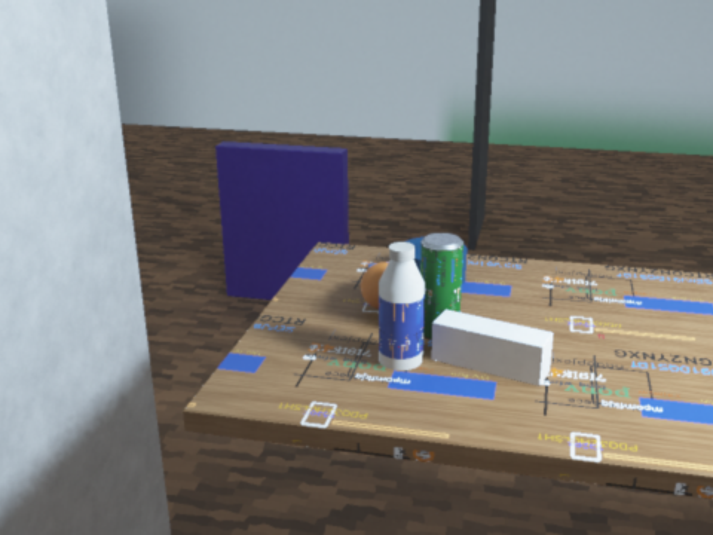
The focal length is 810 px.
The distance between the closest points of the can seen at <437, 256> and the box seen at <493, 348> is 0.3in.
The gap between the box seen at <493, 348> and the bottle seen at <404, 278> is 0.5in.
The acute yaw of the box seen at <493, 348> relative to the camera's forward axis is 61 degrees.
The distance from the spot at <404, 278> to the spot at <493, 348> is 5.3in.
